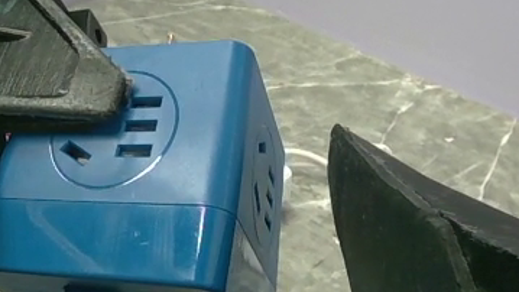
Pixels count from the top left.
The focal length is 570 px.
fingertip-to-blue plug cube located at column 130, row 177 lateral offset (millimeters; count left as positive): 6
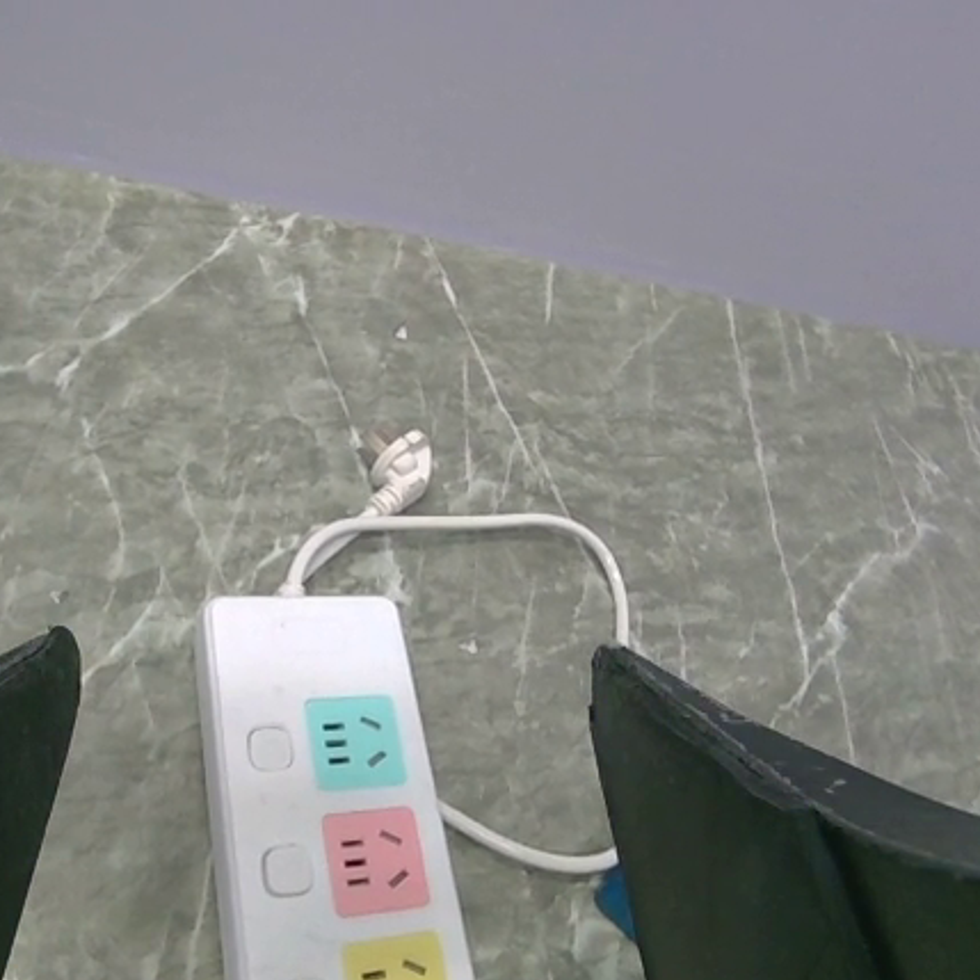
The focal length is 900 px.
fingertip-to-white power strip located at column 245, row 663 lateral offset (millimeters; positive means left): 39
